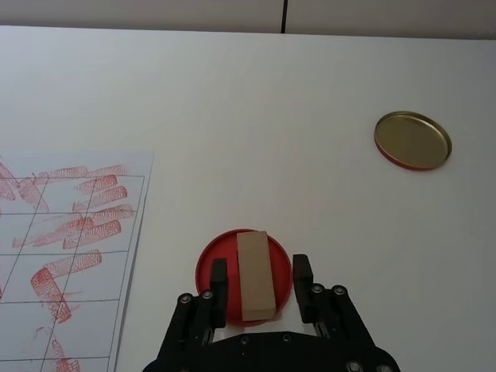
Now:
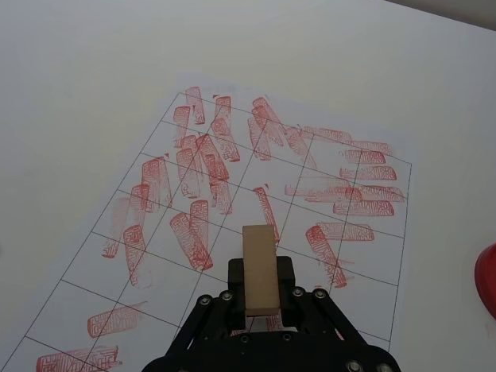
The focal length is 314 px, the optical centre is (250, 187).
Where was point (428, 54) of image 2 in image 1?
[163, 69]
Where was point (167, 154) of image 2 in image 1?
out of view
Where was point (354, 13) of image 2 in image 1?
[94, 50]
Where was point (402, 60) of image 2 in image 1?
[139, 82]
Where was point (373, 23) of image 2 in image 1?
[113, 54]
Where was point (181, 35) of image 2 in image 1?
out of view
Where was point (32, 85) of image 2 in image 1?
out of view
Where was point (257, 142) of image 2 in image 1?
out of view
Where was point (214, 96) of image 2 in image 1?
out of view
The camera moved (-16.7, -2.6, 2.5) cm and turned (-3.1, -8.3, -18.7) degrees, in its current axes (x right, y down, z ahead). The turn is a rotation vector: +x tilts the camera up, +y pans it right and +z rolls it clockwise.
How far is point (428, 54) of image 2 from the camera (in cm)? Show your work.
Match in image 1: (163, 69)
Lens distortion: small
Without the rotation = (163, 69) rotated by (3.1, 8.3, 18.7) degrees = (253, 37)
Parallax in x = 253 - 428 = -175 px
Pixels from centre = 253 - 250 = 3 px
Depth = (focal length * move right - pixels from centre * move ahead) / parallax = (314 * (-16.7) - 3 * 2.5) / (-175) = (-5243.8 - 7.5) / (-175) = -5251.3 / (-175) = 30.0 cm
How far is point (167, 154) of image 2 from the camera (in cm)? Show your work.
Match in image 1: out of view, so can't triangulate
Depth by eye ≈ 23.6 cm
